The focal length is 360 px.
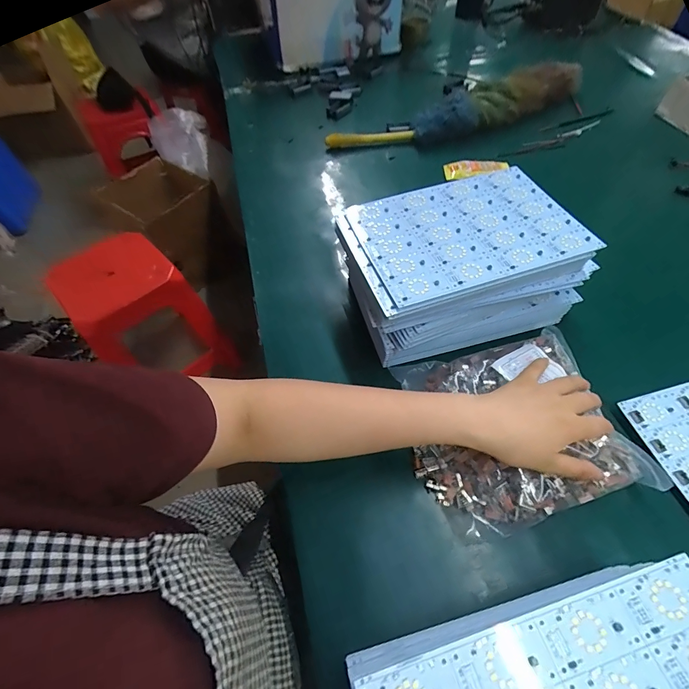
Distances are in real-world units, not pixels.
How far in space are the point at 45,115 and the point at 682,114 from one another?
2.575 meters

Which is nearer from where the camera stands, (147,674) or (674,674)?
(147,674)

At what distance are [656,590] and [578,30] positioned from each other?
1.290 m

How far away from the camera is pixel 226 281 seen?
141.9 cm

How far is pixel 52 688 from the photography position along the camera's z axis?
0.450ft

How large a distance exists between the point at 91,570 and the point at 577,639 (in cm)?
28.2

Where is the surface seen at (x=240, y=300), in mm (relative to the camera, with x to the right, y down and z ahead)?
(-430, -181, 1513)

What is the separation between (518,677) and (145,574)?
22.5cm

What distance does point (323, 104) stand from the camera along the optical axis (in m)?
0.827

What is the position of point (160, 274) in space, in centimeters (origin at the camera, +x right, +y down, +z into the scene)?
(-46.5, -17.8, 92.0)

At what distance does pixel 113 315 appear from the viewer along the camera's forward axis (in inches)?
38.01

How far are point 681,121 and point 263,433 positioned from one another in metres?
0.950

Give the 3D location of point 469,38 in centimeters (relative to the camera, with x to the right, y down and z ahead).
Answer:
(37.2, -91.0, 108.3)

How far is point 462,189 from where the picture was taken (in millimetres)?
447

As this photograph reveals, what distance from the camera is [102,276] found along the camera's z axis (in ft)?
3.009

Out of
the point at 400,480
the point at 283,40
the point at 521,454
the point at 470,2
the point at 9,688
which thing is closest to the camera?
the point at 9,688

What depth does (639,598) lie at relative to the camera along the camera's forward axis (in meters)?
0.239

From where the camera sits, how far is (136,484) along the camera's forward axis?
0.214 m

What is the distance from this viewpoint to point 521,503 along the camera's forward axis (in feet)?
1.084

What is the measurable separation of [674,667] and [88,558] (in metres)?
0.337

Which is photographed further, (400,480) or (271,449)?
(400,480)

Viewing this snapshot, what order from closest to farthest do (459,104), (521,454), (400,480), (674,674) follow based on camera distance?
(674,674), (521,454), (400,480), (459,104)

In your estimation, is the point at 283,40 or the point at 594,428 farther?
the point at 283,40
